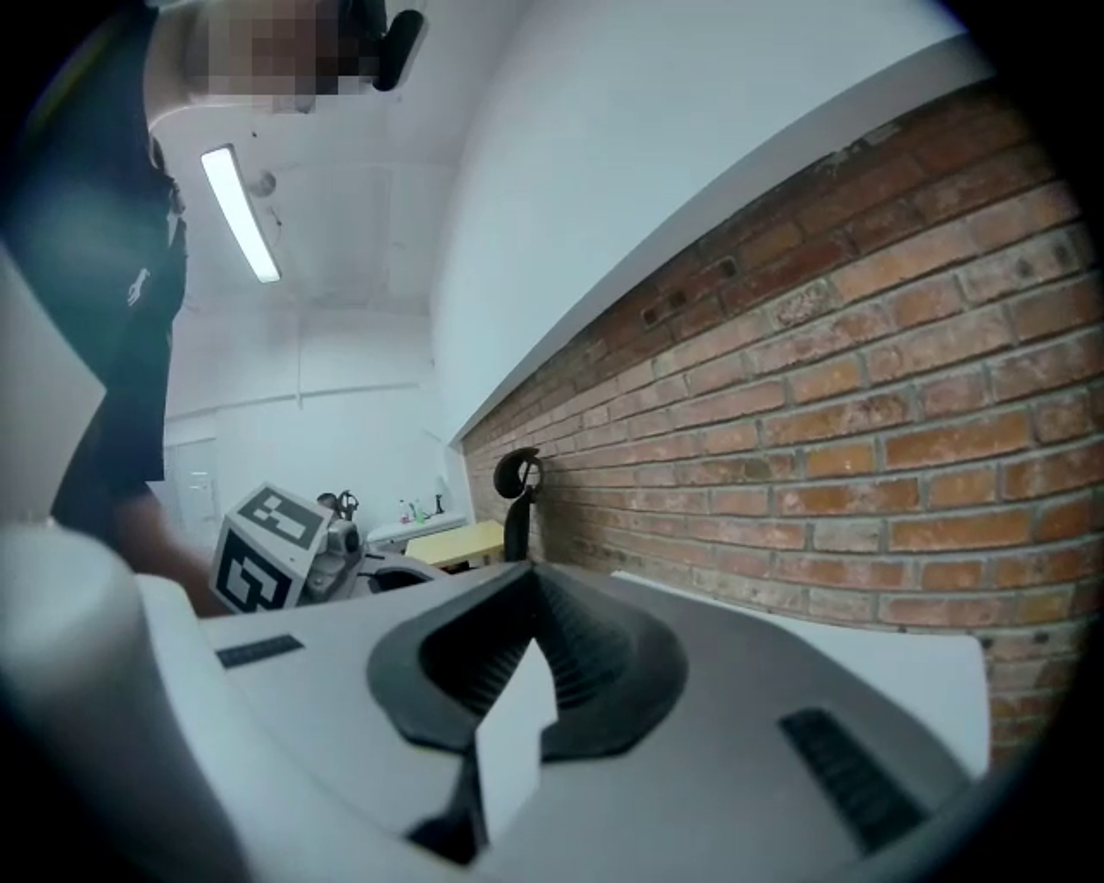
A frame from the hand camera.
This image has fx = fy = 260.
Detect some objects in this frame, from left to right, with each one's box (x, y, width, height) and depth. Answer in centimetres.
black headphones: [338, 490, 23, 31]; 170.8 cm
yellow table: [405, 521, 99, 46]; 125.2 cm
black headphones: [493, 447, 50, 51]; 81.8 cm

